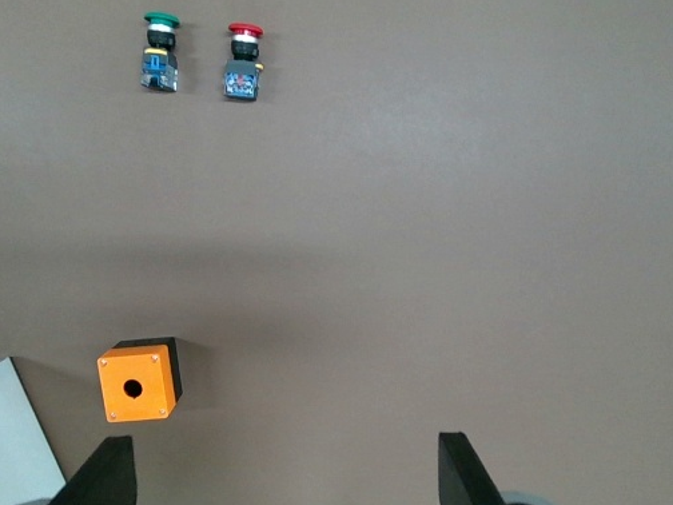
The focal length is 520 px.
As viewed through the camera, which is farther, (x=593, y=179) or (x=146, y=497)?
(x=146, y=497)

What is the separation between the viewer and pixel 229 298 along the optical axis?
0.629 m

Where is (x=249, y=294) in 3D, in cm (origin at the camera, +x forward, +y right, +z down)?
(62.8, -10.7, 5.1)

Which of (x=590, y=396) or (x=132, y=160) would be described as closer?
(x=132, y=160)

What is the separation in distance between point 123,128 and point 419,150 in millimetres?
347

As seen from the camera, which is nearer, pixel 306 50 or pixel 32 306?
pixel 306 50

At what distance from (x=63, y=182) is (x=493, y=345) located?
55.7cm

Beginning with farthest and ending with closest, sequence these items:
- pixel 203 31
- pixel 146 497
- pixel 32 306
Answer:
pixel 146 497 > pixel 32 306 > pixel 203 31

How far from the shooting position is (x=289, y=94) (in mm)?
594

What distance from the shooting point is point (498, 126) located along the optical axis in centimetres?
60.4

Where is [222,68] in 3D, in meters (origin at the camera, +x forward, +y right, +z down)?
(0.588, -0.131, -0.211)

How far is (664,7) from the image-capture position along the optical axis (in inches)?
23.10

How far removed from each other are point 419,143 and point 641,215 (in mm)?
280

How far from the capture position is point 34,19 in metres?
0.575

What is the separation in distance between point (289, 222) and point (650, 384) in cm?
49.6

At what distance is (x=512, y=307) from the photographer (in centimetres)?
63.7

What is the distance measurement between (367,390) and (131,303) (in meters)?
0.312

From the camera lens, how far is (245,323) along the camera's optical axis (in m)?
0.634

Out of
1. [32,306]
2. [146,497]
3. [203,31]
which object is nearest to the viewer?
[203,31]

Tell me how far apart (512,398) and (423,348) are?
13.1cm

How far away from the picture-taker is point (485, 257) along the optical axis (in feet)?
2.056

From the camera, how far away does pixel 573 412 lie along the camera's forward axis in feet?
2.162

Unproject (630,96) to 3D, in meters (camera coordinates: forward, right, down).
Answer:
(0.601, 0.339, -0.179)
